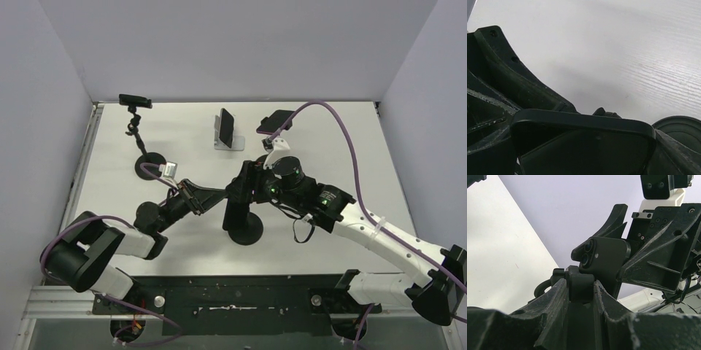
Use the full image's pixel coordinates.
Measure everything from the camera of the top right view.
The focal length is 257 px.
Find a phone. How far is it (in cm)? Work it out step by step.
Pixel: (583, 164)
Opposite edges: (518, 159), (646, 172)
Apparent size = sqrt((646 - 518)^2 + (172 - 159)^2) = 129 px
Actual size ≈ 6.7 cm
Depth = focal length * actual size / apparent size = 257 * 6.7 / 129 = 13.3 cm
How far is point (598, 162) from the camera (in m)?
0.132
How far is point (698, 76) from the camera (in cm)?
33.6
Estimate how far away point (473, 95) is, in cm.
18.4
